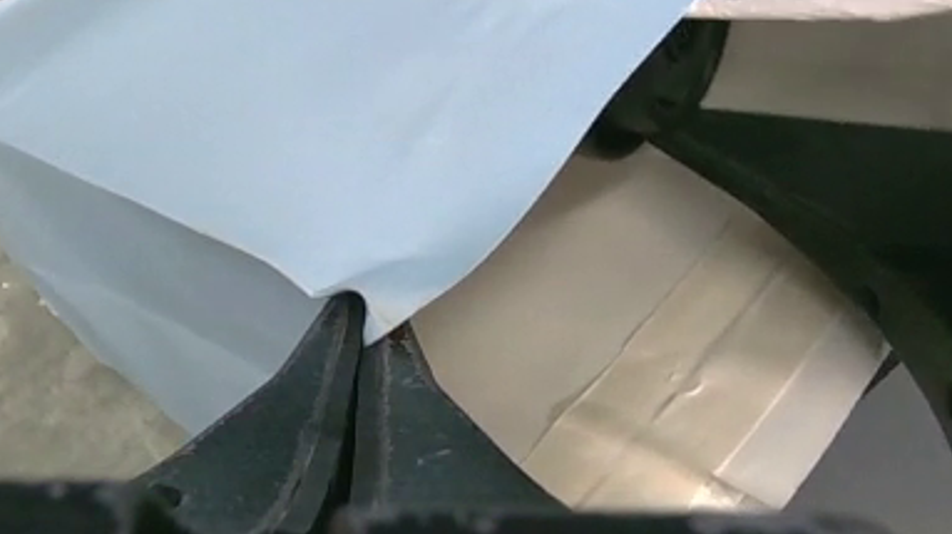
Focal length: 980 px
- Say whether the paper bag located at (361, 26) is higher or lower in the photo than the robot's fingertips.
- The paper bag located at (361, 26) is higher in the photo.
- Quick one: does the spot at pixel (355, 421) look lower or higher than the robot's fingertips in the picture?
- In the picture, the spot at pixel (355, 421) appears lower than the robot's fingertips.
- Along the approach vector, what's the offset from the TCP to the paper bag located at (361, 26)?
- About 5.5 centimetres, forward only.
